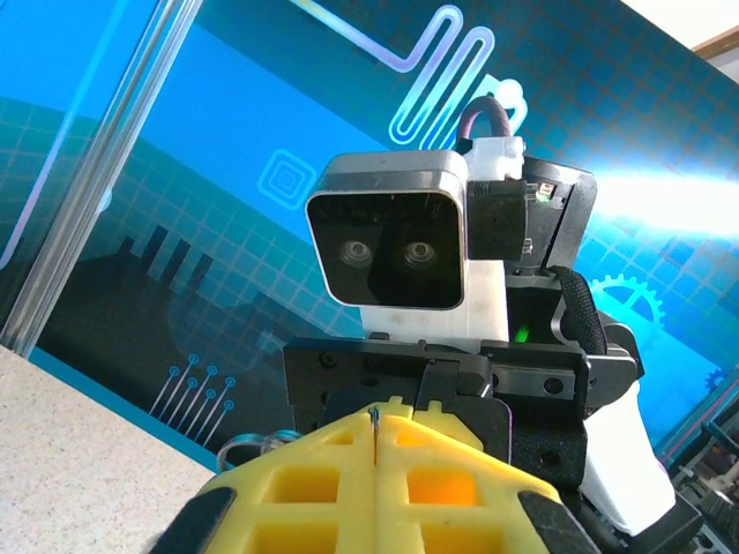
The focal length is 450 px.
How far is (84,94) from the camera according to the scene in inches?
23.76

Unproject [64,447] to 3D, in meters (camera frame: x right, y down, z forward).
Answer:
(-0.432, 0.242, 0.629)

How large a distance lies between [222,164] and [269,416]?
1.398ft

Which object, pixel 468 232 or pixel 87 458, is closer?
pixel 468 232

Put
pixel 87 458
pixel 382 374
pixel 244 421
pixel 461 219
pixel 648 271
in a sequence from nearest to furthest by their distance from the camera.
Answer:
1. pixel 461 219
2. pixel 382 374
3. pixel 87 458
4. pixel 648 271
5. pixel 244 421

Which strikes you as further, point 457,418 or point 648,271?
point 648,271

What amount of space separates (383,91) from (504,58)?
0.578 feet

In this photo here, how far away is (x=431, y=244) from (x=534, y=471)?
8.7 centimetres

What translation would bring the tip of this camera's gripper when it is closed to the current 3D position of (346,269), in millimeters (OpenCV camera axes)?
(-8, -36, 39)

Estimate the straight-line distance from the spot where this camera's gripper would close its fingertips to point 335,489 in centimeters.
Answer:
2.3

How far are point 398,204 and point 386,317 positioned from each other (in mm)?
59

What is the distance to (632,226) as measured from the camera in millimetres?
671

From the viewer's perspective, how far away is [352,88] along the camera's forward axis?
0.66m

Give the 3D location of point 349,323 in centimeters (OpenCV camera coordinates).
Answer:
(-3.3, 7.7, 73.3)

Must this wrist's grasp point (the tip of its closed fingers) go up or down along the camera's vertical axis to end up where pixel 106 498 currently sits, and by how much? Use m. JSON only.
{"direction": "down", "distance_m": 0.264}

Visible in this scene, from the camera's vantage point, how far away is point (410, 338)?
0.16 meters

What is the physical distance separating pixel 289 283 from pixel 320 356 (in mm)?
583

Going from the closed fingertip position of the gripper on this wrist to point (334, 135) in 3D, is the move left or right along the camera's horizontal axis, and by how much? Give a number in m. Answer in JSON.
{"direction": "left", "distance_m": 0.054}

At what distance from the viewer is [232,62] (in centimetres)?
66.1

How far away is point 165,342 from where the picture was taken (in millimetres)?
761

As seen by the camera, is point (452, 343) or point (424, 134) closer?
point (452, 343)

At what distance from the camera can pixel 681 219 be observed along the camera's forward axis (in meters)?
0.66

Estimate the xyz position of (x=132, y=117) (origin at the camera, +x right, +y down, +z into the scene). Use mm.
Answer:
(-357, -239, 670)

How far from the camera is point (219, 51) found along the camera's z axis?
65.9 centimetres

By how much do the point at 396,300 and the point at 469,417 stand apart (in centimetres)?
3.9

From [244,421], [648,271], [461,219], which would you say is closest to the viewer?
[461,219]

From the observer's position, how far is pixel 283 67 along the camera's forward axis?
658mm
